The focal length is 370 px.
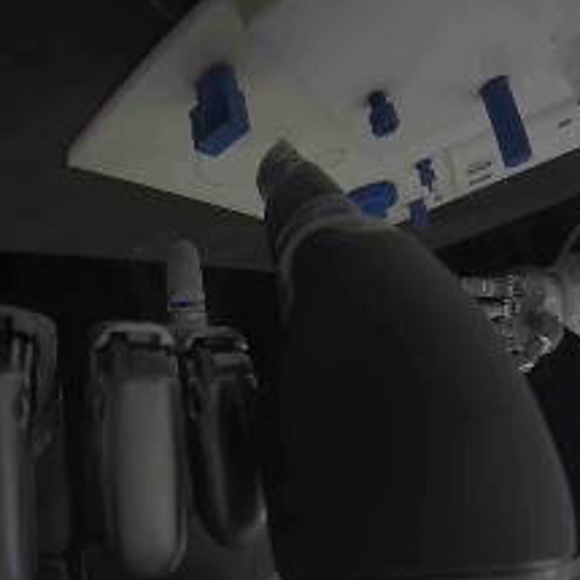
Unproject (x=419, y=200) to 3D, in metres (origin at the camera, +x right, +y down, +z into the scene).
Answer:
(0.144, -0.079, 0.385)

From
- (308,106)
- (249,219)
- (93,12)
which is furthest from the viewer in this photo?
(249,219)

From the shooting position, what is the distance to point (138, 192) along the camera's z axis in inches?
8.89

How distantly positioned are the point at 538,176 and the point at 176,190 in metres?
0.478

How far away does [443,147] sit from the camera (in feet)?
0.883

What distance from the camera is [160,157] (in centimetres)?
18.4

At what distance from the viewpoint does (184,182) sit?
0.218 m

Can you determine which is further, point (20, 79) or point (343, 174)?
point (343, 174)

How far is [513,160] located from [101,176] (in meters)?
0.230

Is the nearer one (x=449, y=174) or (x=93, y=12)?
(x=93, y=12)

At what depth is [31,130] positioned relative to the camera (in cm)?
13.7

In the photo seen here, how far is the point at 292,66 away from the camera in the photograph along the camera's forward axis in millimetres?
127

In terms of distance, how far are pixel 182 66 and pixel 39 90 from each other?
63 mm

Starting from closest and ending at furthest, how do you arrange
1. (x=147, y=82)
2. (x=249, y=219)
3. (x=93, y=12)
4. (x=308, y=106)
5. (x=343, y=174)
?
(x=93, y=12) < (x=147, y=82) < (x=308, y=106) < (x=343, y=174) < (x=249, y=219)

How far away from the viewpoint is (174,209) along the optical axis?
0.262 metres

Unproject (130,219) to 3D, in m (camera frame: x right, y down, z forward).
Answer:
(-0.120, -0.043, 0.255)

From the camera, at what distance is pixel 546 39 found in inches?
6.20

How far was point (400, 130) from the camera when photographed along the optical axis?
19.7cm

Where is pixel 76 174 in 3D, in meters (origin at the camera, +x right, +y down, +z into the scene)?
(-0.121, -0.054, 0.181)

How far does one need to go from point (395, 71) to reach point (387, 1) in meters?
0.040

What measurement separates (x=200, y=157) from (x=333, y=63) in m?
0.096

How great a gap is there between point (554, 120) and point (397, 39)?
20.9 centimetres

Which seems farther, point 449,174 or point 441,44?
point 449,174
